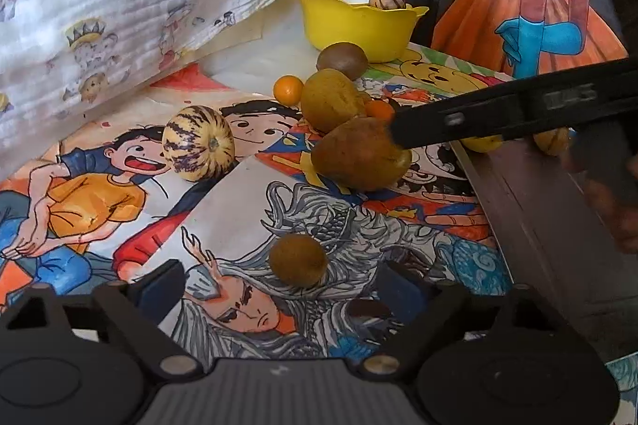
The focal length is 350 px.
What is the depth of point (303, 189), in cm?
23.7
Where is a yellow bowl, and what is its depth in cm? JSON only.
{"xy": [379, 31], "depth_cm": 44.0}
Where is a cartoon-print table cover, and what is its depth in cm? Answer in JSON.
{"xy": [429, 223], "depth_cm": 22.0}
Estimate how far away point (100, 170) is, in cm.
24.0
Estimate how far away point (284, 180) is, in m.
0.24
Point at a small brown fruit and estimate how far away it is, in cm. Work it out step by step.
Pixel: (299, 261)
Opposite edges: (274, 242), (321, 277)
Apparent size = √((321 − 274)² + (277 − 242)²) = 59 px
Physical size ≈ 3.0 cm
Depth = focal length × physical size ÷ apparent size = 350 × 3.0 ÷ 59 = 17.8 cm
